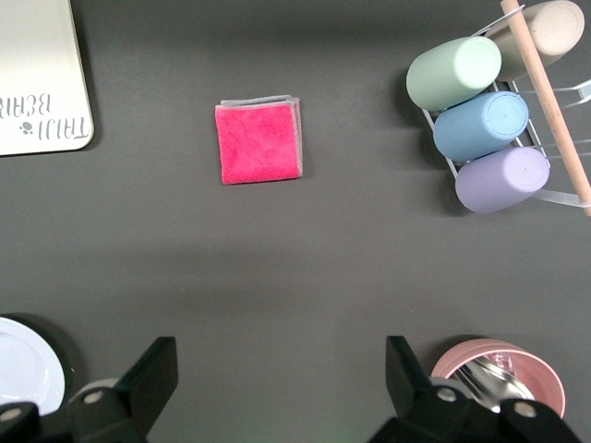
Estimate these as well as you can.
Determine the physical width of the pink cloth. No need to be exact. 123 mm
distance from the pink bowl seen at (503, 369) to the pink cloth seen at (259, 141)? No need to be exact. 515 mm
